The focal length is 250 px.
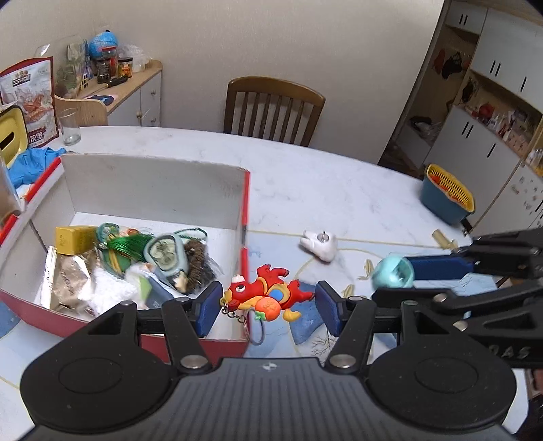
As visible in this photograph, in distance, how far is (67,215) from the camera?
0.300 metres

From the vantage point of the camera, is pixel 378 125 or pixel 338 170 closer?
pixel 338 170

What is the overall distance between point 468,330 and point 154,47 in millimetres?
1304

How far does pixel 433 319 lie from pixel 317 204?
1.322 ft

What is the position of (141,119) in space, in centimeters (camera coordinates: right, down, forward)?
(-49.0, -40.9, 83.1)

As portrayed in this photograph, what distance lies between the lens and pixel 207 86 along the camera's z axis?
1046 millimetres

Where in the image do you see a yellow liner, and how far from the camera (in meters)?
(452, 185), 0.594 meters

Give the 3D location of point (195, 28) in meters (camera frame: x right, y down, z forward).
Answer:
(-0.318, -0.863, 0.828)

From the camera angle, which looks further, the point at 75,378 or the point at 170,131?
the point at 170,131

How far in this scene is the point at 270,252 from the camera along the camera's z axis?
367mm

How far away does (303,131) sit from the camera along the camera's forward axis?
3.947ft

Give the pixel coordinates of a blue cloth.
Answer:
(32, 163)

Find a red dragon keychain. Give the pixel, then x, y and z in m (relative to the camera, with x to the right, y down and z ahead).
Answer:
(266, 297), at (-0.001, 0.041, 0.142)

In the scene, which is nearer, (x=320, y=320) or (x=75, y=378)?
(x=75, y=378)

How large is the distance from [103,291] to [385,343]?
356mm

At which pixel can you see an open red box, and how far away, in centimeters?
[244, 217], 25.3 centimeters

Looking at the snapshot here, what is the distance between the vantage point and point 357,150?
137.3 cm

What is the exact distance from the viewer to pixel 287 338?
0.280 m

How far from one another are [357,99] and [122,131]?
1117 mm

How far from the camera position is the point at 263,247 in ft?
1.213

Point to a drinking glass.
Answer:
(71,126)

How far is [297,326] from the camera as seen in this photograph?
29.3 cm
